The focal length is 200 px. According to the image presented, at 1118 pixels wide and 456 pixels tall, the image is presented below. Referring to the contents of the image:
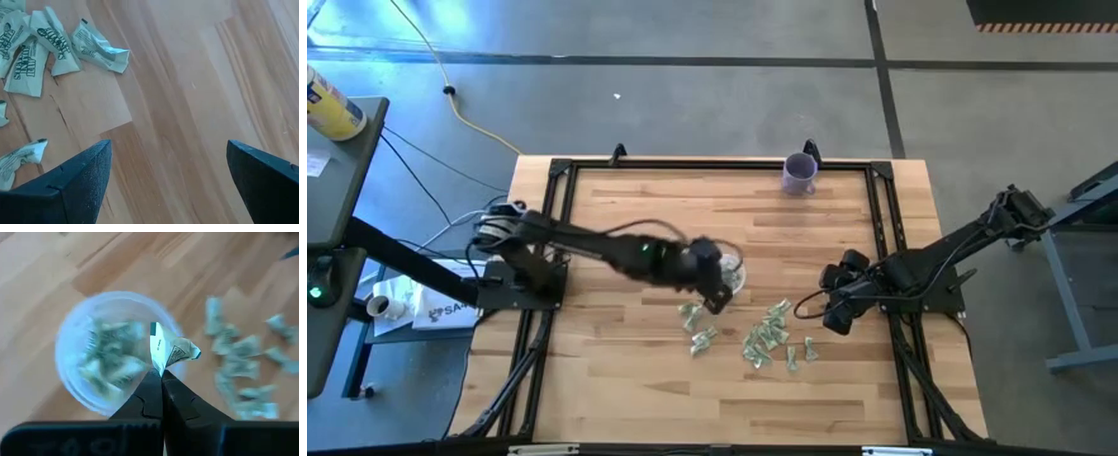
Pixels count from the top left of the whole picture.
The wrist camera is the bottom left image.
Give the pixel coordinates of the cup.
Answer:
(72, 338)

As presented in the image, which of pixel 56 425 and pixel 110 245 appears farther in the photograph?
pixel 110 245

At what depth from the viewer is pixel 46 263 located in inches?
10.18

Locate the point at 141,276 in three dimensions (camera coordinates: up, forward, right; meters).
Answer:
(0.096, 0.287, -0.011)

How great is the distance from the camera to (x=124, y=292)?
0.273 meters

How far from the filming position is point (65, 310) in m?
0.250

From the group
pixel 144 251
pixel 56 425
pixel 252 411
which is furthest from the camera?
pixel 144 251

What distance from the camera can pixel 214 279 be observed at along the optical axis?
0.315 metres

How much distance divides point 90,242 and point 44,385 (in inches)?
7.90

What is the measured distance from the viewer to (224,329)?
290 mm

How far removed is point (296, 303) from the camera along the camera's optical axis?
341 mm

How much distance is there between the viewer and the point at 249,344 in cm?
29.4

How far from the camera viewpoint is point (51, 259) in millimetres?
261

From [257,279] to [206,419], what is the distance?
0.342 meters

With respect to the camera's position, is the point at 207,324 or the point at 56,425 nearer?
the point at 56,425

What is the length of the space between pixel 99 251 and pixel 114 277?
0.045 m

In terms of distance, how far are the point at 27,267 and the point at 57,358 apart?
0.124m

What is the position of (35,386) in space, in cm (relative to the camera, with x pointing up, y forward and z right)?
(-4.8, 22.2, -12.9)
